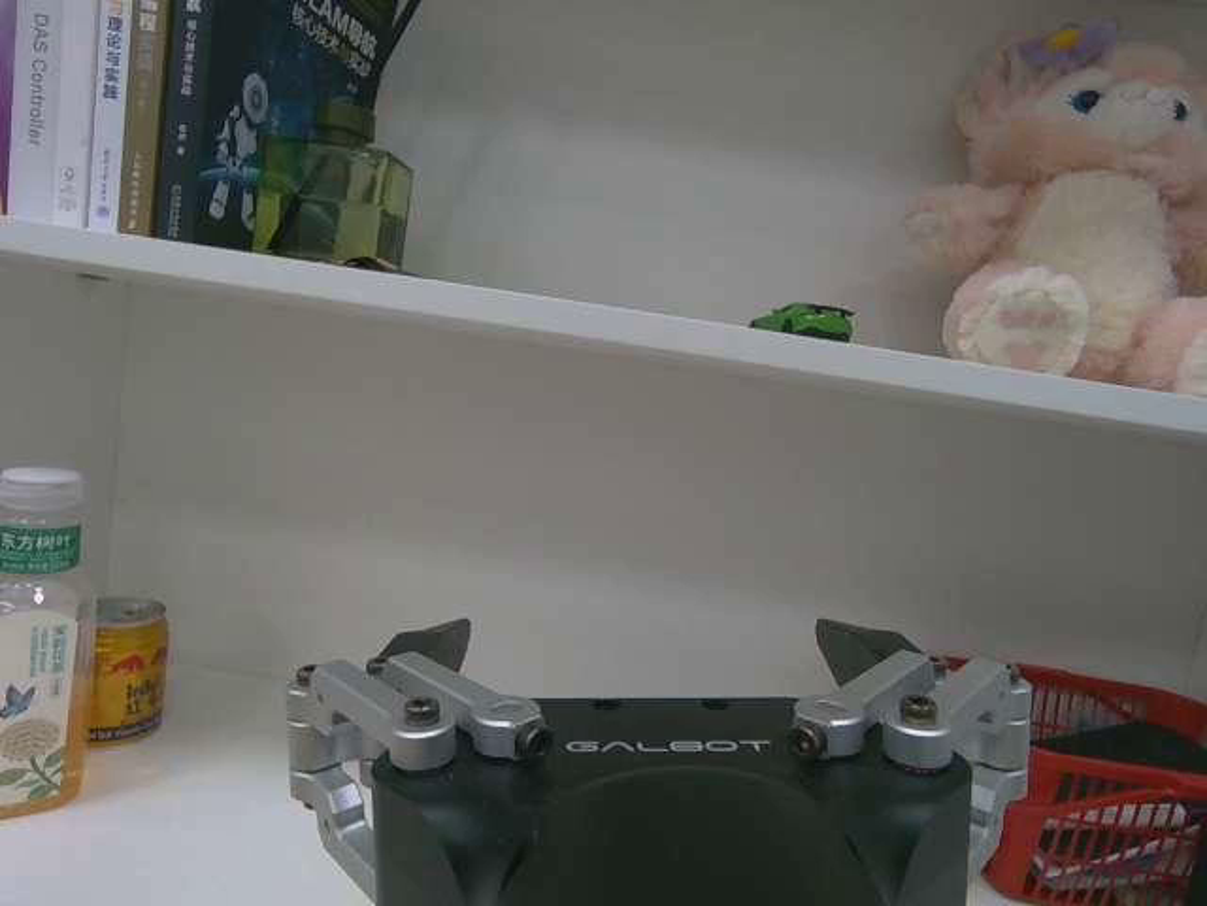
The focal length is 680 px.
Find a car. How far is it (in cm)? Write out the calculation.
Position in the image: (802, 321)
Endpoints: (766, 313), (854, 326)
Size in pixels = √((854 - 766)² + (326 - 313)²) = 89 px
Physical size ≈ 5.1 cm
Depth = focal length · physical size / size in pixels = 680 · 5.1 / 89 = 39.0 cm
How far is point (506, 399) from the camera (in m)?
0.552
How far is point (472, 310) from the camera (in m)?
0.347
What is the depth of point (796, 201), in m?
0.534
